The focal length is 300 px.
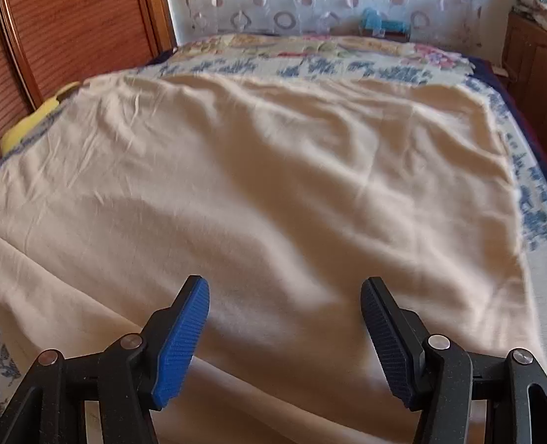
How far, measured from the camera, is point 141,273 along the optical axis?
152 millimetres

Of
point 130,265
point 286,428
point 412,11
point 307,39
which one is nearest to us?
point 286,428

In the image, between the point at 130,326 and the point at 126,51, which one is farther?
the point at 126,51

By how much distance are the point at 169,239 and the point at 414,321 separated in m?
0.129

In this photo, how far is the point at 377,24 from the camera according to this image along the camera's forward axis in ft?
4.994

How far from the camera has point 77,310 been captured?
135 mm

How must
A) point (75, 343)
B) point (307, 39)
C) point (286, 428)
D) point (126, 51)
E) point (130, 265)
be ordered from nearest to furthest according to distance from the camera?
point (286, 428)
point (75, 343)
point (130, 265)
point (126, 51)
point (307, 39)

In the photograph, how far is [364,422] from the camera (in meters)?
0.096

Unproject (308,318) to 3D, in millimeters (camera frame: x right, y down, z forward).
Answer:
(14, 40, 122)

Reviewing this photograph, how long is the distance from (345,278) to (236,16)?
2.238 m

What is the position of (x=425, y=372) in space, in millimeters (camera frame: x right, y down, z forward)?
(38, 39, 65)

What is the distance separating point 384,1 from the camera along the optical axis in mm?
1480

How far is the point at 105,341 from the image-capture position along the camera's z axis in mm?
124

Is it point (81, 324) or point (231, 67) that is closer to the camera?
point (81, 324)

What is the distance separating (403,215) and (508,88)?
2121 mm

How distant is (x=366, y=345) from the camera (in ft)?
0.356

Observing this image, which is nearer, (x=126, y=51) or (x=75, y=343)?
(x=75, y=343)

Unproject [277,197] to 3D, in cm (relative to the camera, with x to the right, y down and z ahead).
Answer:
(0.2, -1.3, 17.0)

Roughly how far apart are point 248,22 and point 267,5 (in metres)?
0.191

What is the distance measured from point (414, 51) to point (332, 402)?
1.423m

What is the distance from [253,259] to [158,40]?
4.823 ft

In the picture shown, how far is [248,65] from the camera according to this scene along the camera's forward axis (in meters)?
1.068

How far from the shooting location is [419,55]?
1.060m
